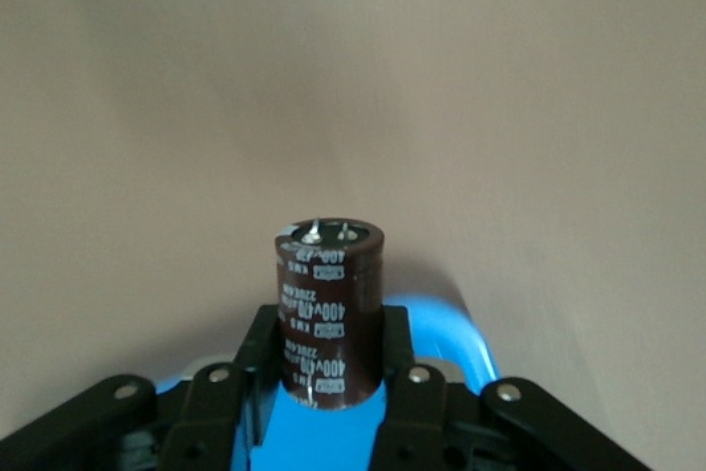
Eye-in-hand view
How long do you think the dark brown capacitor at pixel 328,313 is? Around 5.1 centimeters long.
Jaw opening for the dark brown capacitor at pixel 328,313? 2.9 centimeters, roughly.
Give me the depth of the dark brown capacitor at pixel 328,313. About 13.2 centimeters from the camera.
